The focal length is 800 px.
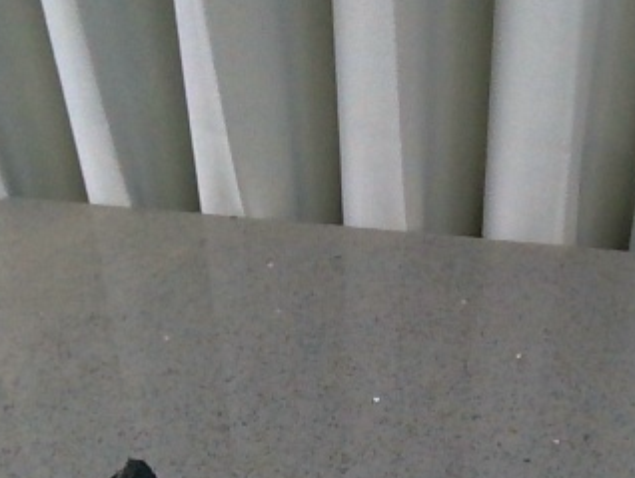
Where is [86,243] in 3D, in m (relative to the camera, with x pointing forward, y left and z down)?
(0.733, 0.202, 0.005)

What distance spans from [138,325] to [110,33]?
0.872ft

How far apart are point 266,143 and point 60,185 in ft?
0.792

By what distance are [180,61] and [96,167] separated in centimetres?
13.6

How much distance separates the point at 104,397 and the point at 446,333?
0.773 ft

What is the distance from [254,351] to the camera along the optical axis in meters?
0.557

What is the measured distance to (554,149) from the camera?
2.123 feet

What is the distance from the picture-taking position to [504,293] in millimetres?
618

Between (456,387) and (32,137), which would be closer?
(456,387)

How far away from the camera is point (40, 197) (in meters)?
0.848

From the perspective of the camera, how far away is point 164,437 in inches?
18.72

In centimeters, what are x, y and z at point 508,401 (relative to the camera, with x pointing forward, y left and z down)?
(48.8, -12.0, 10.2)

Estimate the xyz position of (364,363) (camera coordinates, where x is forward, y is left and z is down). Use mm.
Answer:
(537, -32, 84)

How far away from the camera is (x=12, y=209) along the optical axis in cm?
81.2

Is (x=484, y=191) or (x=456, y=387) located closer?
(x=456, y=387)

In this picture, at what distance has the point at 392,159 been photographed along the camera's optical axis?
68.5 centimetres

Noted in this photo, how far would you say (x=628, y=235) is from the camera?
27.68 inches

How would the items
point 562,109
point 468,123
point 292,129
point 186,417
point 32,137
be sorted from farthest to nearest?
point 32,137 → point 292,129 → point 468,123 → point 562,109 → point 186,417

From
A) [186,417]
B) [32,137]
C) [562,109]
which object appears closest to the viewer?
[186,417]

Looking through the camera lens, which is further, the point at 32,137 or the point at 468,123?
the point at 32,137

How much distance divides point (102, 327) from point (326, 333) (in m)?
0.163

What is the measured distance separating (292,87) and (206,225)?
149 millimetres

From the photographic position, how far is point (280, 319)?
0.596 metres
